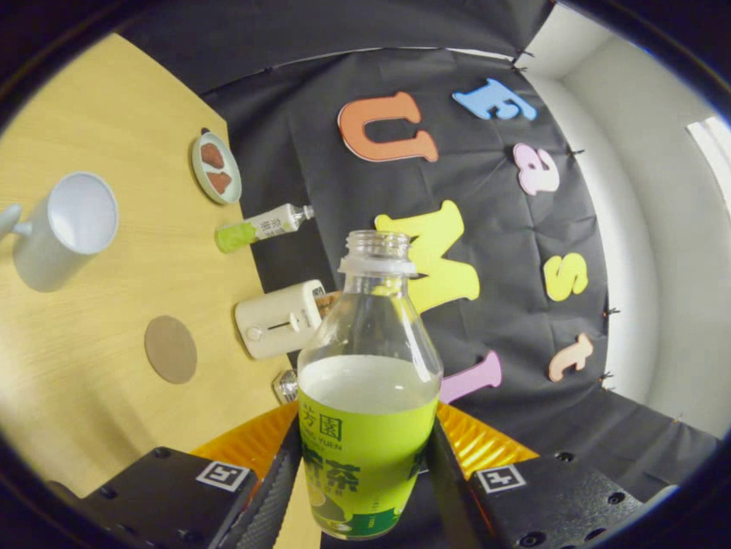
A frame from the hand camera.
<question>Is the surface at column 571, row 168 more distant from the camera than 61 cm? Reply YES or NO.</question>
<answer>YES</answer>
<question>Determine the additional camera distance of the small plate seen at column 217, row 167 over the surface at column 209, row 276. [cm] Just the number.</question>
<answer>8.1</answer>
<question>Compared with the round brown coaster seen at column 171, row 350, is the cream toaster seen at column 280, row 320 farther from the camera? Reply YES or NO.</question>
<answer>YES</answer>
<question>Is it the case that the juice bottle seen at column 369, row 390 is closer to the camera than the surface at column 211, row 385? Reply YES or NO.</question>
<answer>YES</answer>
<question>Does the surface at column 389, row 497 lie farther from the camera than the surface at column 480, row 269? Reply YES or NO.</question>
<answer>NO</answer>
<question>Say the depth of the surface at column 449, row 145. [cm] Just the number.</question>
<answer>81.5</answer>
